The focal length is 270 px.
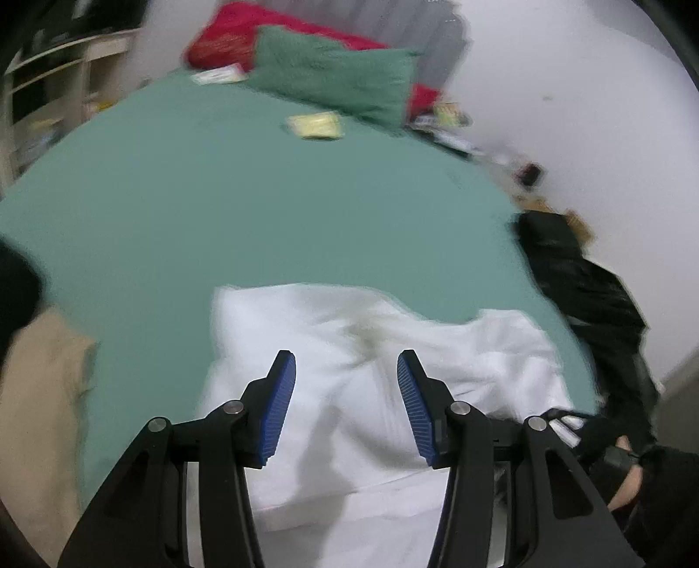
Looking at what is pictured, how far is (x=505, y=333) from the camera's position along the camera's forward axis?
0.311 metres

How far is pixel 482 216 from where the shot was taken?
620 millimetres

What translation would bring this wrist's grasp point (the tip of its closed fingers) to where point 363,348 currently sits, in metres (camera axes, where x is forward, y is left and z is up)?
(0.100, -0.015, -0.019)

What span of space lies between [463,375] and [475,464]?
0.216 meters

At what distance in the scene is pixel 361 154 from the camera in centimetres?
57.0

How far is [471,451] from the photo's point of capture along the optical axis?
56 mm

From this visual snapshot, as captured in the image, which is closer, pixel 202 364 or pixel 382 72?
pixel 202 364

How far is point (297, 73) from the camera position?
0.711m

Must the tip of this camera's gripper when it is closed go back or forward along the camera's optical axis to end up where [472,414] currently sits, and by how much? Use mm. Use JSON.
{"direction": "back", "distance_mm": 59}

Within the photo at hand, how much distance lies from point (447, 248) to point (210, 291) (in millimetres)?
360

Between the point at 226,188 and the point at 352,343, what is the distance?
0.255 metres

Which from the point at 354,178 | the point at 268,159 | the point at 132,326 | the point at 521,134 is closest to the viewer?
the point at 132,326

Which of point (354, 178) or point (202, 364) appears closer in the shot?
point (202, 364)

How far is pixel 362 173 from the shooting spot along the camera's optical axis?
19.35 inches

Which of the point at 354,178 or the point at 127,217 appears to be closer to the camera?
the point at 127,217

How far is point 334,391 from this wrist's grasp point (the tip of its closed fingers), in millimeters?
77

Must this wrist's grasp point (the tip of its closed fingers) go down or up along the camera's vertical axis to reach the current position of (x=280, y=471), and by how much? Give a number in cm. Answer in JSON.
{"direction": "down", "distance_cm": 8.6}

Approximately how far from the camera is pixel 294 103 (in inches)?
28.37

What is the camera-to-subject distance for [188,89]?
558mm

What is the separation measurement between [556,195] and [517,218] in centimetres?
171.0

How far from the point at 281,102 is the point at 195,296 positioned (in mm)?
764

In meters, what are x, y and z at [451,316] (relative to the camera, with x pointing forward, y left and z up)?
(0.314, -0.130, -0.036)

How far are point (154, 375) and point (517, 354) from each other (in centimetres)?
38.4

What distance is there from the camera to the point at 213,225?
0.265 meters

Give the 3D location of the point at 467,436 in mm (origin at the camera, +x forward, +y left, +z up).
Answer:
(62, -34, -42)

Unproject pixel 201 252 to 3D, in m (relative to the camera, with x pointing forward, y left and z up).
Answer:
(0.237, 0.142, 0.034)

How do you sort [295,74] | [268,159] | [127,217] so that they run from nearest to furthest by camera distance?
[127,217] < [268,159] < [295,74]
